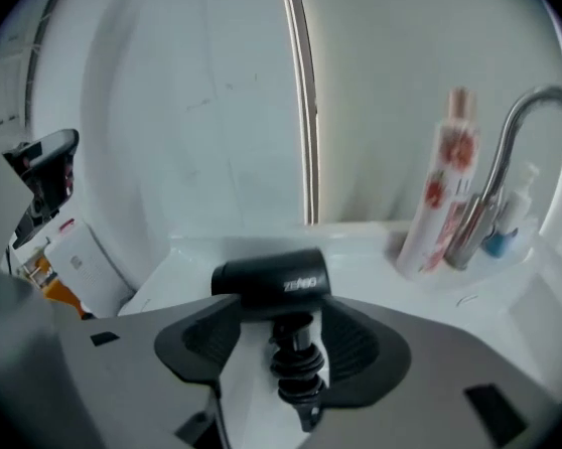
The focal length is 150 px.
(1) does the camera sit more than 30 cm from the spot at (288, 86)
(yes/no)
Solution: No.
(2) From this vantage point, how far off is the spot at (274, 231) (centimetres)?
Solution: Roughly 23.0 cm.
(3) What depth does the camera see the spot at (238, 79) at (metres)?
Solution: Roughly 0.139 m.
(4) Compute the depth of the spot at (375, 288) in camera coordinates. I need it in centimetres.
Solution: Roughly 17.9 cm.
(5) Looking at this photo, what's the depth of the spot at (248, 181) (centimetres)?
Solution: Roughly 22.5 cm.
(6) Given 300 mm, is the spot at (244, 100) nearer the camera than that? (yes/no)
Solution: Yes.
